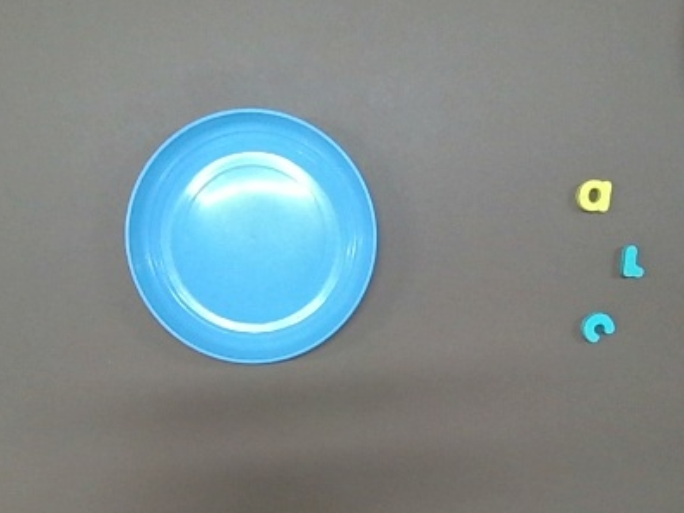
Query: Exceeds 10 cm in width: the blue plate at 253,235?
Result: Yes.
